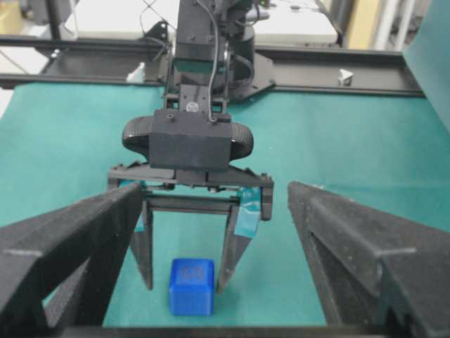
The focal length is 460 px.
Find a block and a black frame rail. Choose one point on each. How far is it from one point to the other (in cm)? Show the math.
Block: at (192, 286), depth: about 40.0 cm
Black frame rail: at (316, 67), depth: about 82.0 cm
Offset across the image: about 35.1 cm
Depth offset = 82.0 - 40.0 = 42.0 cm
Distance = sqrt(offset across the image^2 + depth offset^2) = sqrt(35.1^2 + 42.0^2) = 54.7 cm
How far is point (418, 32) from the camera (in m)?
0.81
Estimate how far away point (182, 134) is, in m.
0.30
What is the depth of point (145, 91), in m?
0.73
